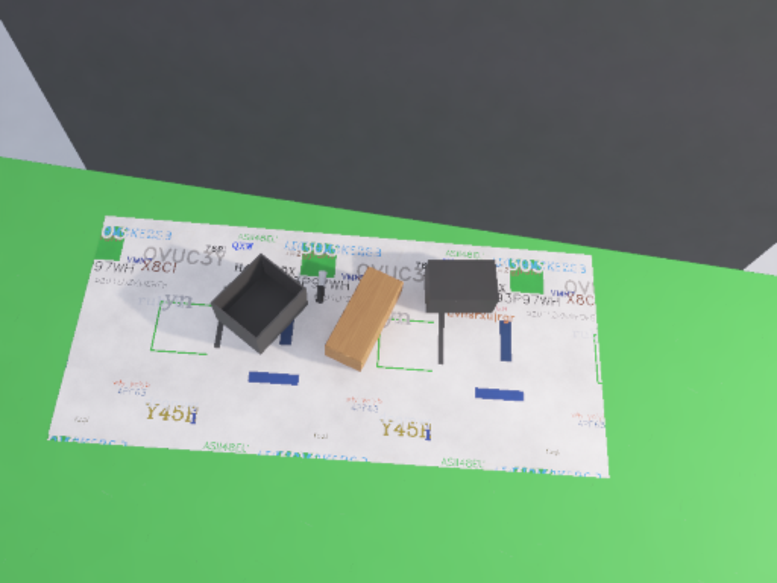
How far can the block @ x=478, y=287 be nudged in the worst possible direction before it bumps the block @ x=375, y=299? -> 32 mm
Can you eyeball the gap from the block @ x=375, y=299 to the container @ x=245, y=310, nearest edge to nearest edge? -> 53 mm
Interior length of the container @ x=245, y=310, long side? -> 86 mm
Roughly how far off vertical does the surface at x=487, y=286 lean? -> 90°
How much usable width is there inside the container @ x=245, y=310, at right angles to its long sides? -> 72 mm
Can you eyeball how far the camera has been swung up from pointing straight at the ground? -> 25°
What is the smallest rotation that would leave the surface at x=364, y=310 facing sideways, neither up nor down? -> 90°
